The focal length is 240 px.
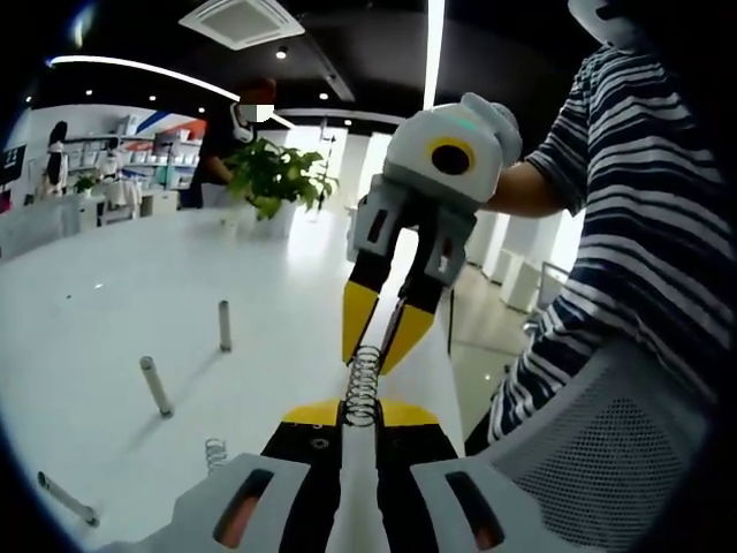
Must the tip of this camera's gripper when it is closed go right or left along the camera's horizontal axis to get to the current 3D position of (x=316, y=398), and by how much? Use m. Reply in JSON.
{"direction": "left", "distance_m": 0.049}

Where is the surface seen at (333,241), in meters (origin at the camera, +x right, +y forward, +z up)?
(-0.114, 0.872, 0.164)

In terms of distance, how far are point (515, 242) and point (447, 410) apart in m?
5.011

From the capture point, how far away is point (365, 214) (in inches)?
6.18

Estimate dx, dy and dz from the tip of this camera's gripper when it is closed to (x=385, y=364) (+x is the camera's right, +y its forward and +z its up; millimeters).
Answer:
(9, 25, 12)

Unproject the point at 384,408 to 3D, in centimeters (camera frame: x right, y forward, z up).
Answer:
(0.9, 9.9, -5.4)

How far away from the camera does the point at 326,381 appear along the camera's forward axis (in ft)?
0.763

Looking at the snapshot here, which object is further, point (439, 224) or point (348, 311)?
point (439, 224)

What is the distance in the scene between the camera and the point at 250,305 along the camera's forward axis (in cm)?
33.2

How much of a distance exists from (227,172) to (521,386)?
1.452 metres

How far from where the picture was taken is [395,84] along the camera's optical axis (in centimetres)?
307.1

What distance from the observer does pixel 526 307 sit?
3.245 meters

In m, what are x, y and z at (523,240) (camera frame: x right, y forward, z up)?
(3.138, 4.041, 0.916)

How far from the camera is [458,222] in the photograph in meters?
0.163

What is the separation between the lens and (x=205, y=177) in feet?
3.489

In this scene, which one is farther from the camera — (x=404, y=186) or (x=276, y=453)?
(x=404, y=186)

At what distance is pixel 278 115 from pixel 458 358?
240.41 inches

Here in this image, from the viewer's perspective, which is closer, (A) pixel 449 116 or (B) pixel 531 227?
(A) pixel 449 116

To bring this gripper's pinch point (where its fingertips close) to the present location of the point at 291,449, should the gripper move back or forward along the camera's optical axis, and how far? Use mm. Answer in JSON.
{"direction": "back", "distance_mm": 51}

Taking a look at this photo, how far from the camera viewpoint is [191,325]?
0.249 metres

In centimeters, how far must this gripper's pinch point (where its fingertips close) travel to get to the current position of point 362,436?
9.3

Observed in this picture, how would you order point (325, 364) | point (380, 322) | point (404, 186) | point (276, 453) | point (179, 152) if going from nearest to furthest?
1. point (276, 453)
2. point (404, 186)
3. point (325, 364)
4. point (380, 322)
5. point (179, 152)

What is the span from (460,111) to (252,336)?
30.0 centimetres

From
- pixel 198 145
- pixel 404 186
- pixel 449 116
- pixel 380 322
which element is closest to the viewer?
pixel 449 116

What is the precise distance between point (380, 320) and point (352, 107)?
17.121 feet

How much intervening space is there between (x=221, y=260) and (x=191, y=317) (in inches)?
9.62

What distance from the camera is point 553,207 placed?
0.275 metres
